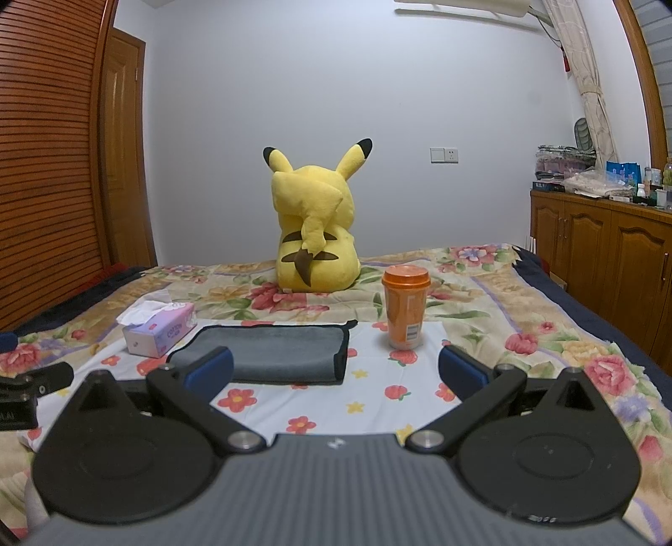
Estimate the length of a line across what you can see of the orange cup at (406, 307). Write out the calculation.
True span ~ 6.5 cm
Edge pixels: (386, 307), (425, 307)
Span in pixels = 425 - 386 = 39 px
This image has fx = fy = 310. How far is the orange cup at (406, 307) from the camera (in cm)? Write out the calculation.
Depth = focal length * true span / span in pixels = 310 * 6.5 / 39 = 51.7 cm
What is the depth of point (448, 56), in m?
1.482
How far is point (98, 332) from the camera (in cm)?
60.8
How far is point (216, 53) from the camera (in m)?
1.553
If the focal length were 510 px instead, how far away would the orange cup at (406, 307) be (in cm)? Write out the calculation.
Depth = focal length * true span / span in pixels = 510 * 6.5 / 39 = 85.0 cm
